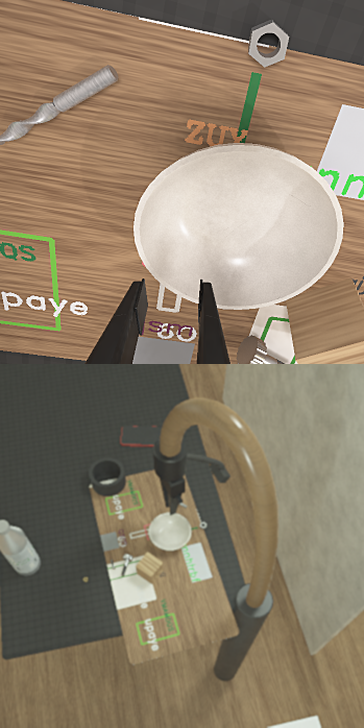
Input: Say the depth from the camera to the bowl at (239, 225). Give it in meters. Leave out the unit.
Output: 0.221
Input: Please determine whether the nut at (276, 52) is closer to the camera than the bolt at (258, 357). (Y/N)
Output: Y
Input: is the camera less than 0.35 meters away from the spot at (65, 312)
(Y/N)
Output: Y
